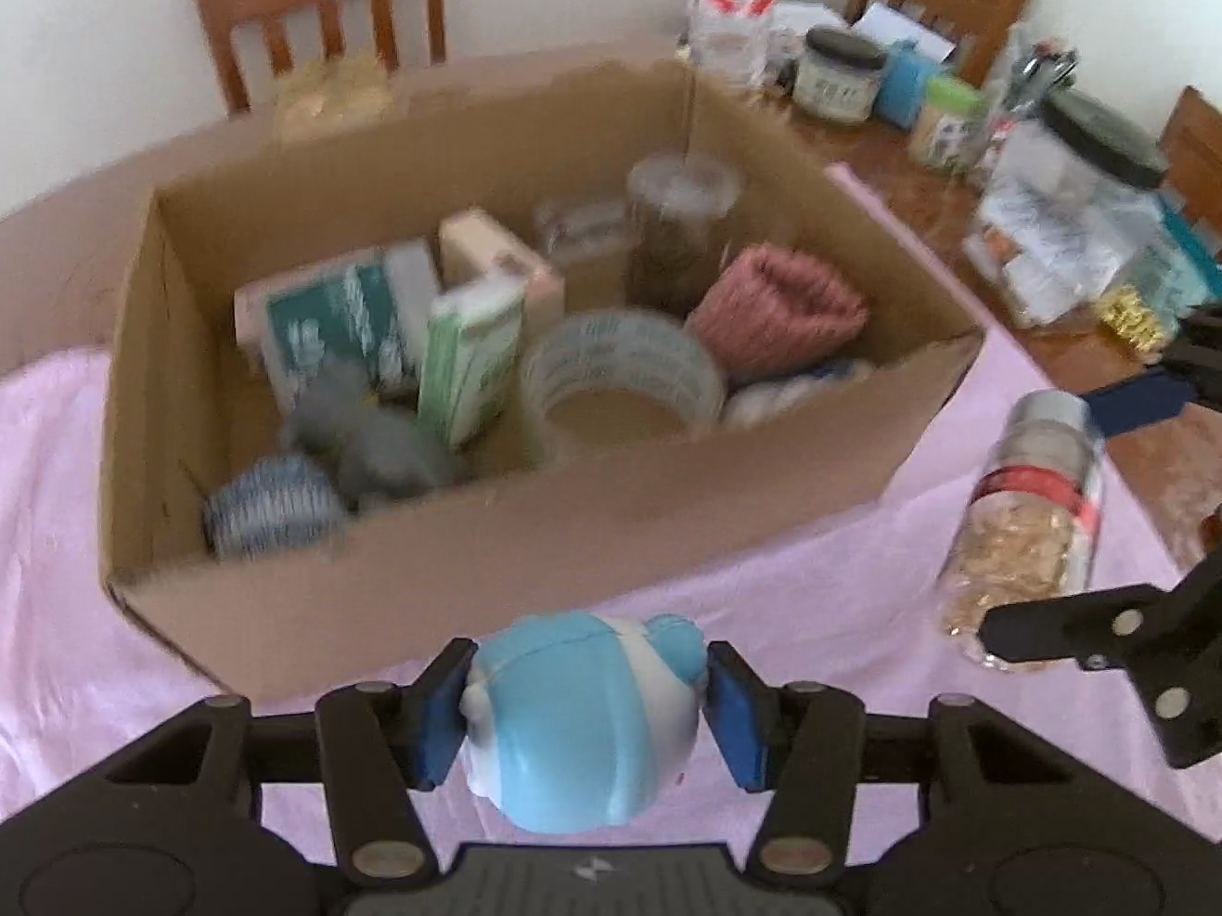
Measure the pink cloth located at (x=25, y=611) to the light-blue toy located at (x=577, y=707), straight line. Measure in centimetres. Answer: The direct distance between the pink cloth located at (x=25, y=611) and the light-blue toy located at (x=577, y=707) works out to 28.5 cm.
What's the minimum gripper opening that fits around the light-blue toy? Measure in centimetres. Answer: The width of the light-blue toy is 4.2 cm.
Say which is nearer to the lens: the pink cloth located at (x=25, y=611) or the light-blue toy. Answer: In this photo, of the pink cloth located at (x=25, y=611) and the light-blue toy, the one closer to the camera is the light-blue toy.
